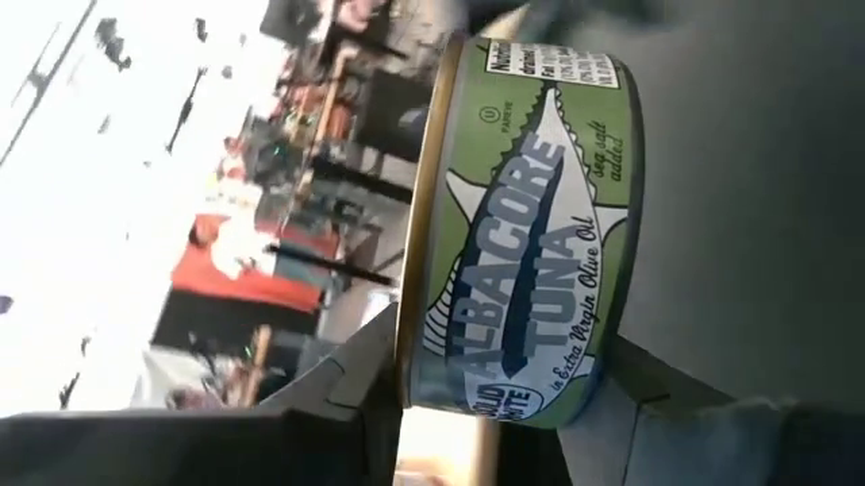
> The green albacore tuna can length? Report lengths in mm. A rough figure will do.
74 mm.
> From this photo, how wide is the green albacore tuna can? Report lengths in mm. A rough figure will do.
37 mm.
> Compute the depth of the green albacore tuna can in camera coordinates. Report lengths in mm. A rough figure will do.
71 mm.
